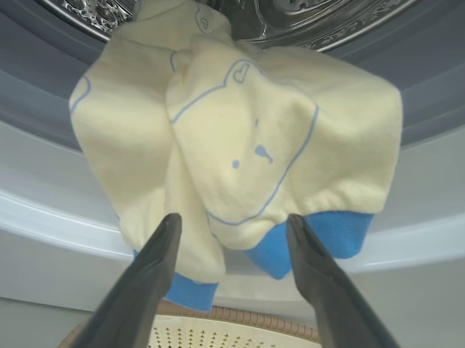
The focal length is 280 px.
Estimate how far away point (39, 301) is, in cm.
31.0
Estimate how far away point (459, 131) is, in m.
0.11
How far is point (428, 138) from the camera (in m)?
0.12
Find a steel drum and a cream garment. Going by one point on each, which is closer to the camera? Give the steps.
Steel drum: at (301, 10), depth ≈ 40.8 cm
Cream garment: at (234, 149), depth ≈ 11.1 cm
Comparison: 11.1 < 40.8
Closer to the camera: cream garment
